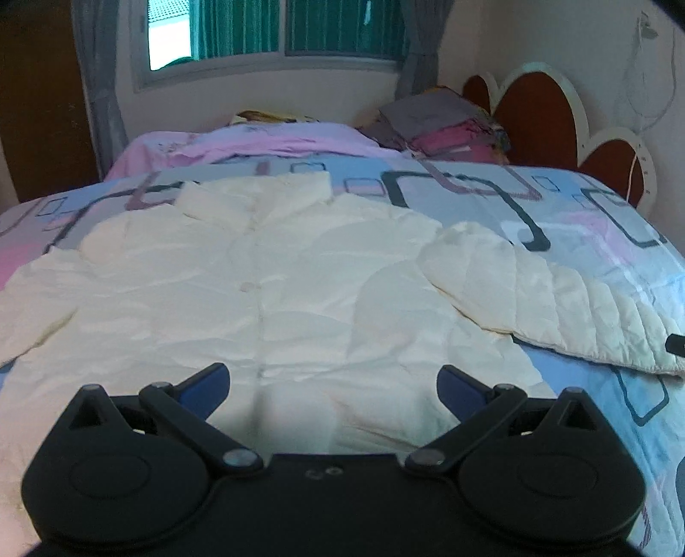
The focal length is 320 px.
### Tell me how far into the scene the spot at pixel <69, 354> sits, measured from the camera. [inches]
8.4

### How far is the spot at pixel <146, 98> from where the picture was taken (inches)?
53.8

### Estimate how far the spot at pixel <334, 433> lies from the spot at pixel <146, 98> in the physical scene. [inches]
79.5

